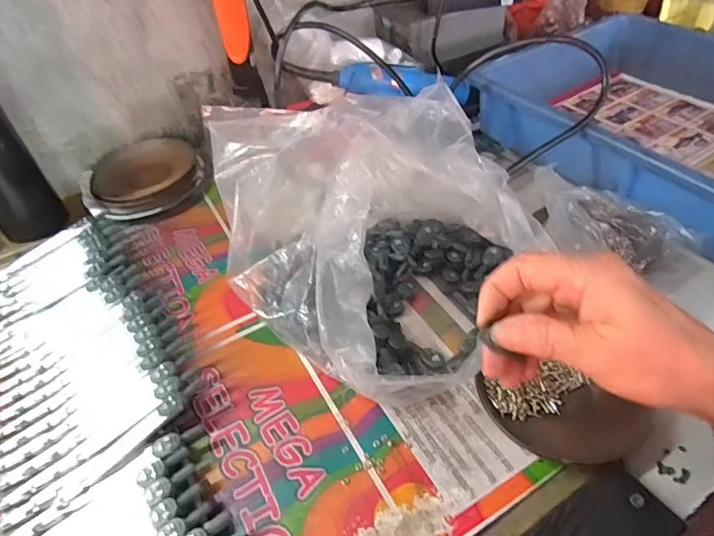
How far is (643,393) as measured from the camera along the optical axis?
233mm

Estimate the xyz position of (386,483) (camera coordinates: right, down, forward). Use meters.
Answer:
(0.019, 0.138, 0.319)

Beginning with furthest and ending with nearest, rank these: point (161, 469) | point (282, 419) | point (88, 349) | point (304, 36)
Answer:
point (304, 36)
point (88, 349)
point (282, 419)
point (161, 469)

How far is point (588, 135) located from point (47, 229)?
1.835ft

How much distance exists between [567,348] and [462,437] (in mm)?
124

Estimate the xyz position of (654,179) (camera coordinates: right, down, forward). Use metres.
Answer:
(0.267, -0.079, 0.434)

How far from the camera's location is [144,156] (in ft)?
1.94

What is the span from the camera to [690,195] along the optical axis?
1.332 ft

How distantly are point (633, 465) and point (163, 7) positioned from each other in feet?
2.02

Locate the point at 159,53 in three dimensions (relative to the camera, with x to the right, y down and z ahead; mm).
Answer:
(-226, -246, 571)

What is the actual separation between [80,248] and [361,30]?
0.45 m

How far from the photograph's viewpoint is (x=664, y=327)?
0.23 metres

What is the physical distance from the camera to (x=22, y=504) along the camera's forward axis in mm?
330

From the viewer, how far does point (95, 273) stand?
44.8 centimetres

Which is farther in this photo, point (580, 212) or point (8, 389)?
point (580, 212)

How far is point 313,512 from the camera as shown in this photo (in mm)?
313

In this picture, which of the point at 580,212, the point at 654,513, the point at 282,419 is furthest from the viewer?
the point at 580,212

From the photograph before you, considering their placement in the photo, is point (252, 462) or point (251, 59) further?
point (251, 59)

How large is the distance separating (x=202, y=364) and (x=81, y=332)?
0.342 feet

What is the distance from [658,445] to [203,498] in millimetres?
297

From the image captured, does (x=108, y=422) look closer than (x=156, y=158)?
Yes

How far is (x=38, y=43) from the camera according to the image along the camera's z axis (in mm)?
513

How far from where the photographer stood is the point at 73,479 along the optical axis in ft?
1.08
